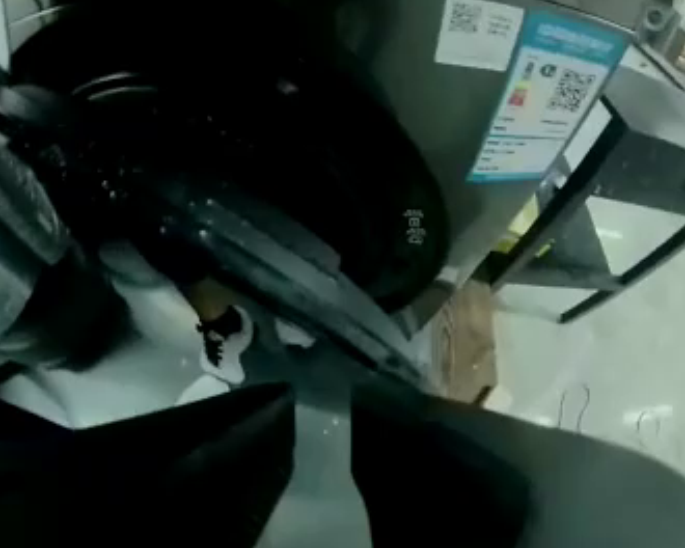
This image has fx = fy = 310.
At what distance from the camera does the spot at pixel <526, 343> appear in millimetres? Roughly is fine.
About 1058 millimetres.
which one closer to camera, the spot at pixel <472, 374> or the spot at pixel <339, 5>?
The spot at pixel <339, 5>.
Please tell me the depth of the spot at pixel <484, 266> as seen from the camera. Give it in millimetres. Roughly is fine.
About 861 millimetres.
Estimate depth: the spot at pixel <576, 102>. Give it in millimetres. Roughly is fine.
About 146 millimetres.
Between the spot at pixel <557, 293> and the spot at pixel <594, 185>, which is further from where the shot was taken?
The spot at pixel <557, 293>.
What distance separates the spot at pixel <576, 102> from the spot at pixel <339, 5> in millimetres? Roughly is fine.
About 146 millimetres.
